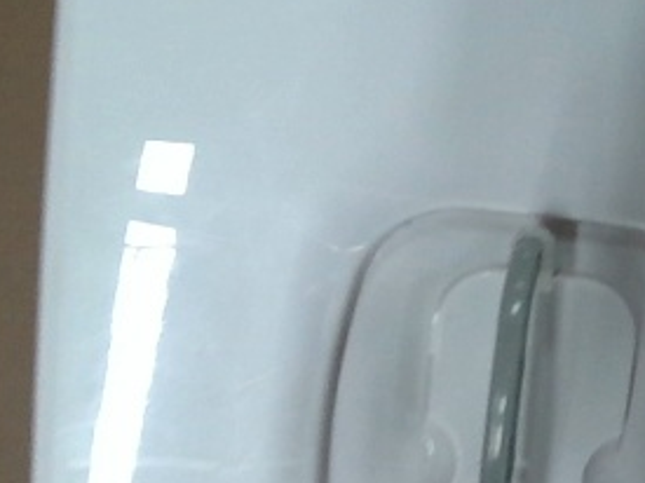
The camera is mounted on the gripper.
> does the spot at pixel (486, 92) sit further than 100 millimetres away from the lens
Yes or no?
yes
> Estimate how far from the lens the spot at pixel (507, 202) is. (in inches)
about 8.7 inches
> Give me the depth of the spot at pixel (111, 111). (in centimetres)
about 23.9 centimetres
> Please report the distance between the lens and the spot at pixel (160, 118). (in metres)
about 0.236 metres
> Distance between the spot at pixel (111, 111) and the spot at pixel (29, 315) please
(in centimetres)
about 5.9 centimetres
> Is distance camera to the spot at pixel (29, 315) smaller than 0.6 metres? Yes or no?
yes
